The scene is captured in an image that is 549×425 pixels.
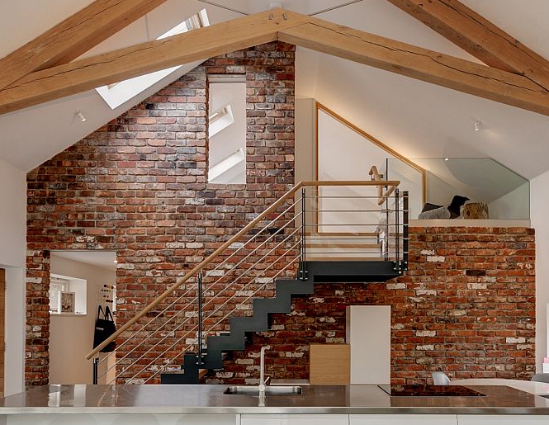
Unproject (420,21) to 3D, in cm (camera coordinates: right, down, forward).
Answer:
(130, -169, 627)

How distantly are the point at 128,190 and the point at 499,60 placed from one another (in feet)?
15.4

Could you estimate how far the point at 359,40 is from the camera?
570 centimetres

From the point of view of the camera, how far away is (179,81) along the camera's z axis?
8.73 metres

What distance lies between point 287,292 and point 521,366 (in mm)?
3129

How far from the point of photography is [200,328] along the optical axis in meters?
7.05

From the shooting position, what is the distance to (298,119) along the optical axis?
8.85 m

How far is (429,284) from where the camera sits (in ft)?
27.5

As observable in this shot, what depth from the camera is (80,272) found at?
10475 millimetres

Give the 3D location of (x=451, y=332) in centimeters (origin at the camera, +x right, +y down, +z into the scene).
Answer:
(212, 144, 832)

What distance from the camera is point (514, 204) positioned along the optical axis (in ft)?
27.7

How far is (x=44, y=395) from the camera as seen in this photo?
4.27 metres

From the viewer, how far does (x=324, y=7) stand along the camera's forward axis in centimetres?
724

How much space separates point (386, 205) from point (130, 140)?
3.28m

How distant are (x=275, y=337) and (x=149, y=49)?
401 cm

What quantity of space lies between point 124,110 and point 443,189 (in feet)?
13.0

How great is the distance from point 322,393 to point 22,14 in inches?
142

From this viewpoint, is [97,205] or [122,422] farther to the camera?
[97,205]

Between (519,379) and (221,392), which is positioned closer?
(221,392)

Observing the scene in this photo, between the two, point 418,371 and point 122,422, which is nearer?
point 122,422

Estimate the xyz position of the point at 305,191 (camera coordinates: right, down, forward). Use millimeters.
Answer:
(371, -240, 8259)
